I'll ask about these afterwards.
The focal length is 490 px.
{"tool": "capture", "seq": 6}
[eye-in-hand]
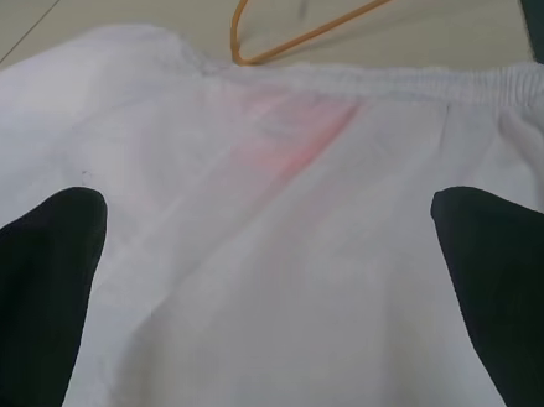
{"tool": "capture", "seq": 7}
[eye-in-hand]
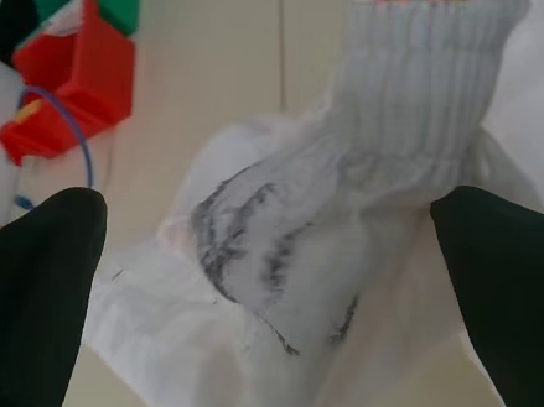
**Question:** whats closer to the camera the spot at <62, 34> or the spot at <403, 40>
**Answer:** The spot at <403, 40>

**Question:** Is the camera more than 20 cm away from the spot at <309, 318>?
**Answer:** No

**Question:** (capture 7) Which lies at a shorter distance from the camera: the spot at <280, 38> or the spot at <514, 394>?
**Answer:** The spot at <514, 394>

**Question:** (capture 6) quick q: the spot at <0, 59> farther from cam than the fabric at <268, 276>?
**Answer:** Yes

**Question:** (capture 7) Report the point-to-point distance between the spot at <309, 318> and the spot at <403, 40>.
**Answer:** 6 cm

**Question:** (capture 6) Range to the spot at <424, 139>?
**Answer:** 22 cm

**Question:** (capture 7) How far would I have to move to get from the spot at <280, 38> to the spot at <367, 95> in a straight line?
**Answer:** 34 cm

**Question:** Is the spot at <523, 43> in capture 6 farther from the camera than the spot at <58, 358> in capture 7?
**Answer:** Yes

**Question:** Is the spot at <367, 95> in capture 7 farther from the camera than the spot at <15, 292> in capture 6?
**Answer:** Yes

